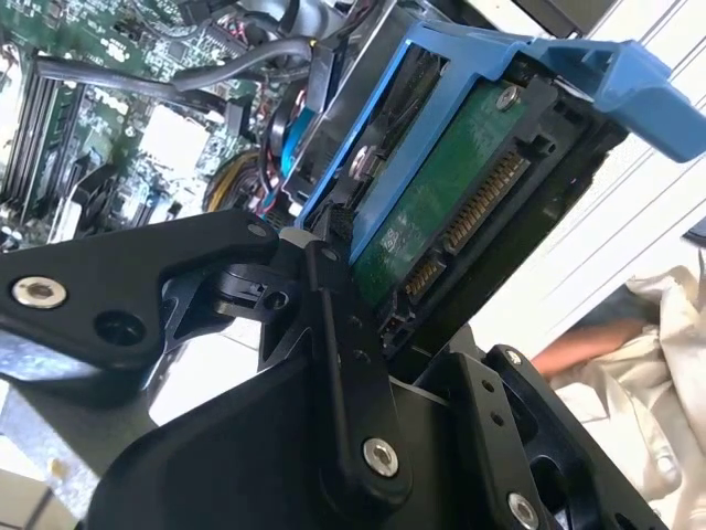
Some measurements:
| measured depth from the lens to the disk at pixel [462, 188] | 96 mm |
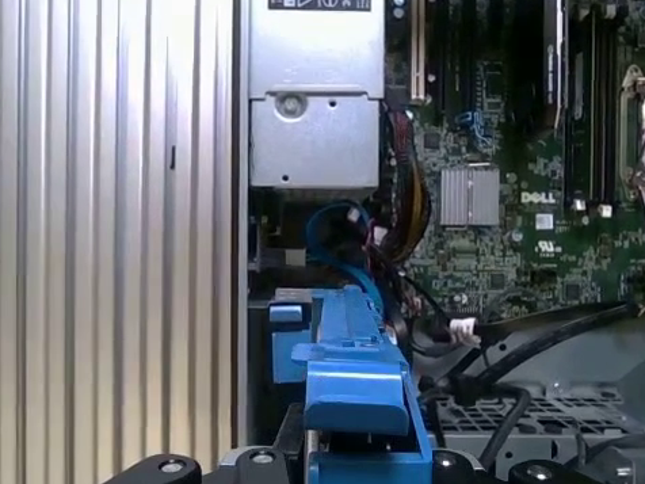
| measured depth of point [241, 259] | 257 mm |
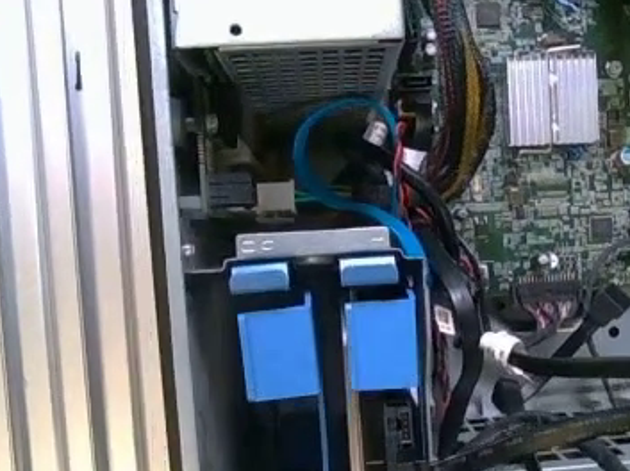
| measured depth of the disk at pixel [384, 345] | 202 mm |
